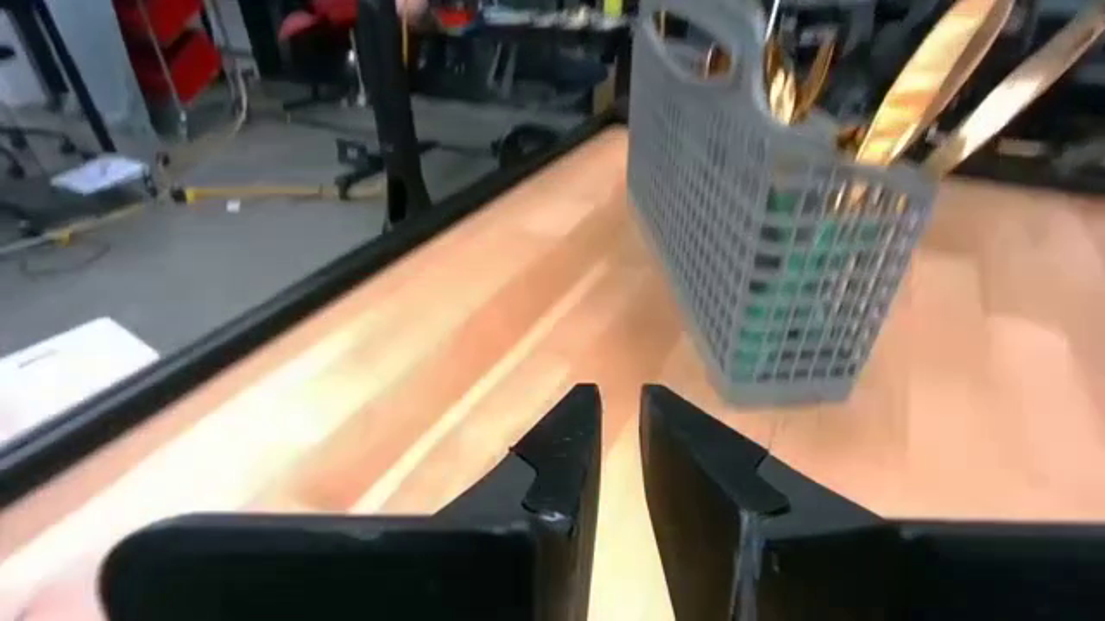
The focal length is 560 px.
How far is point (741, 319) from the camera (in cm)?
29.8
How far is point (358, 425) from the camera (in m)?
0.309
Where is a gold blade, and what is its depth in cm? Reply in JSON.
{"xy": [953, 49], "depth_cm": 28.9}
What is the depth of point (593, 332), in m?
0.382
